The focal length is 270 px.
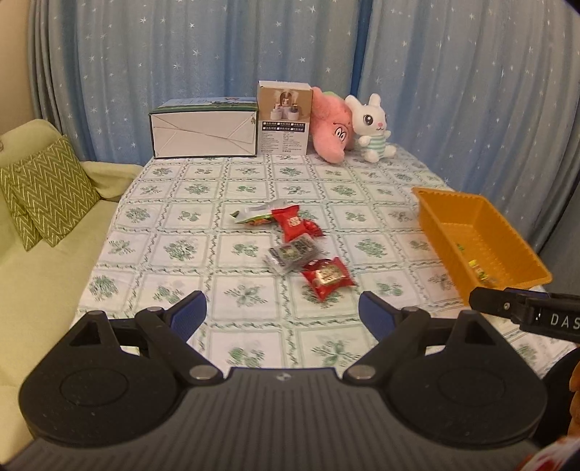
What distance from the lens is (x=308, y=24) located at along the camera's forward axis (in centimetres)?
70.2

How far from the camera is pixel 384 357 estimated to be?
0.214 ft

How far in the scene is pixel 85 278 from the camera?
0.704m

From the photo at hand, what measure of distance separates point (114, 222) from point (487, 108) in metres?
1.208

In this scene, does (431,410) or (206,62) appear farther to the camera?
(206,62)

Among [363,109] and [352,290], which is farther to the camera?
[363,109]

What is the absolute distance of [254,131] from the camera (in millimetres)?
625

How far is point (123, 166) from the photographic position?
101.5 cm

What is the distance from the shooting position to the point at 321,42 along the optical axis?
0.709 m

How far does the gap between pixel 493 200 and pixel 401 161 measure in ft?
2.283

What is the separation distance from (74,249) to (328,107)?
39.26 inches

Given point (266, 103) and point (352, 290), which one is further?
point (266, 103)

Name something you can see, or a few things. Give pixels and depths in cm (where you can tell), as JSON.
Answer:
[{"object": "tall carton", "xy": [285, 121], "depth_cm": 64.0}, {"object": "silver-green pouch", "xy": [256, 215], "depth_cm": 43.4}, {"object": "blue starred curtain", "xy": [218, 54], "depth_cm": 79.9}, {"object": "white box", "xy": [205, 132], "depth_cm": 61.1}, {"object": "pink plush", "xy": [332, 130], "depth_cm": 66.6}, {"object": "clear grey pack", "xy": [293, 255]}]

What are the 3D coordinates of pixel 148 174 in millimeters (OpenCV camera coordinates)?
(-309, -125, 560)

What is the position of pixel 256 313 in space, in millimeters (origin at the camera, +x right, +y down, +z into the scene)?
(-31, 101, 314)

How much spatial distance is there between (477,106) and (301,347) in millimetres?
1034

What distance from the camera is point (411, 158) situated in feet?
2.538

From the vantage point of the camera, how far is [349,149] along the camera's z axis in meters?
0.747
